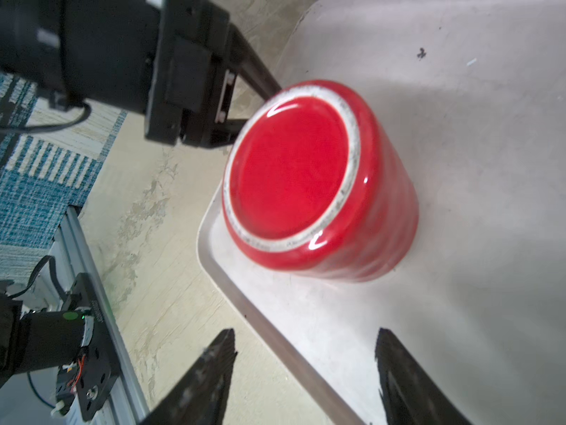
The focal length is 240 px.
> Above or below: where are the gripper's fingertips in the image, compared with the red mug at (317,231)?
below
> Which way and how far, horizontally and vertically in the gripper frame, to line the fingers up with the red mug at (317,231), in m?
0.004 to the right; 0.043 up
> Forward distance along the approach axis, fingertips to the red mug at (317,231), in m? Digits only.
0.012
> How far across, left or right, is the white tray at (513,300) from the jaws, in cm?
10.3 to the right
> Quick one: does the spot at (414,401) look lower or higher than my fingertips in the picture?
lower
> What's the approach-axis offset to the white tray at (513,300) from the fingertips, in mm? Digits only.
26
